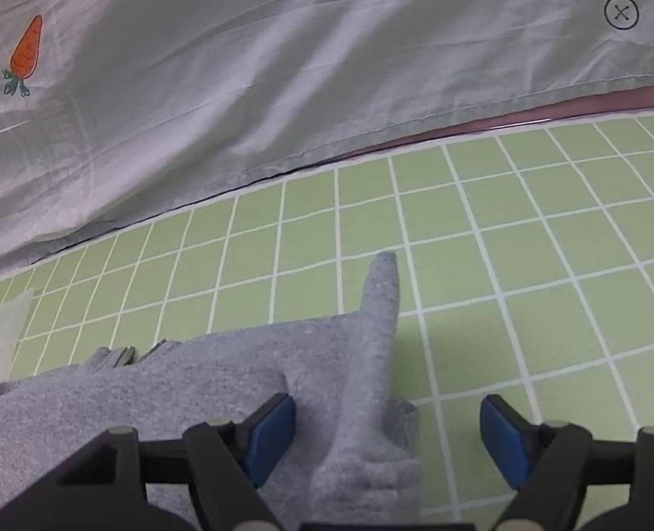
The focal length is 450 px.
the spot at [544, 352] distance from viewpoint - 173 mm
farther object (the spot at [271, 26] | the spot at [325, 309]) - the spot at [271, 26]
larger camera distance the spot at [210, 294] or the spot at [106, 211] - the spot at [106, 211]
